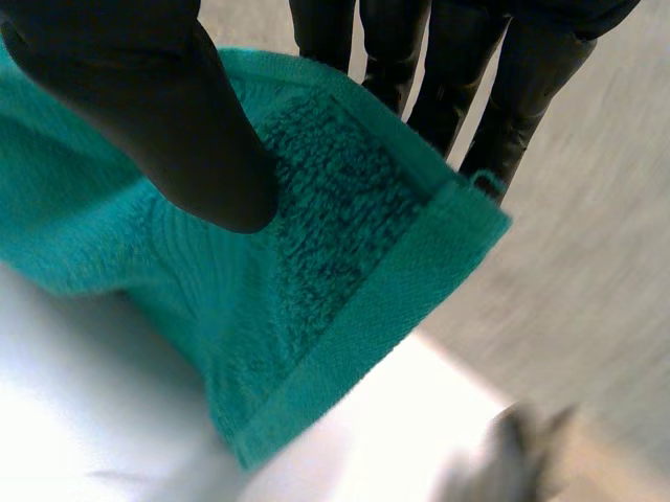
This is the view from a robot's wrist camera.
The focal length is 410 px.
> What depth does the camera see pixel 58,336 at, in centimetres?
32 centimetres
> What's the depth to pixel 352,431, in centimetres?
43 centimetres
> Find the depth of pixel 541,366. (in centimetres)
63 centimetres
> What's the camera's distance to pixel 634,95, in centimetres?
54 centimetres
